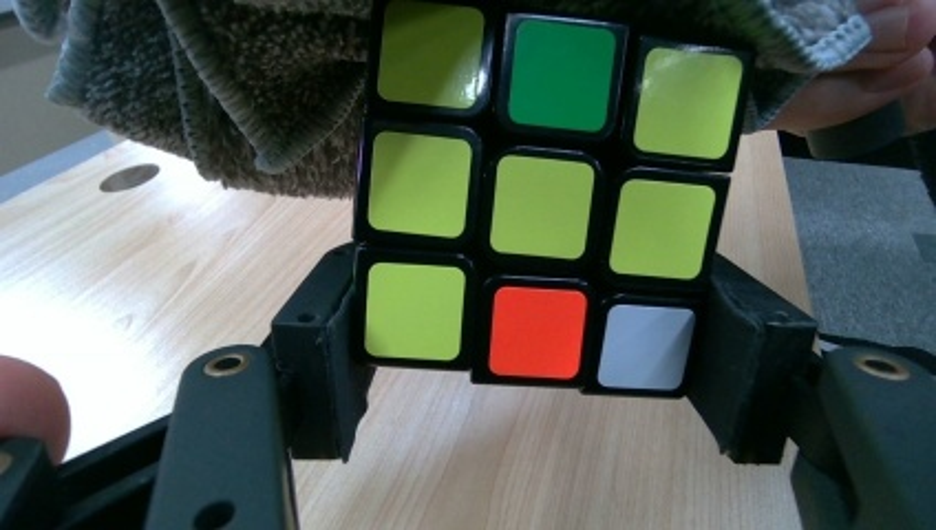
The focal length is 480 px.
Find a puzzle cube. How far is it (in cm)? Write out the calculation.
Pixel: (546, 204)
Edge pixels: (361, 181), (720, 213)
Apparent size = √((720 − 361)² + (213 − 181)²) = 360 px
True size ≈ 5.9 cm
Distance = focal length × true size / apparent size = 480 × 5.9 / 360 = 7.9 cm
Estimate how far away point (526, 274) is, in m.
0.082
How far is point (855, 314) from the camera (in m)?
1.009
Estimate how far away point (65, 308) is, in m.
0.288
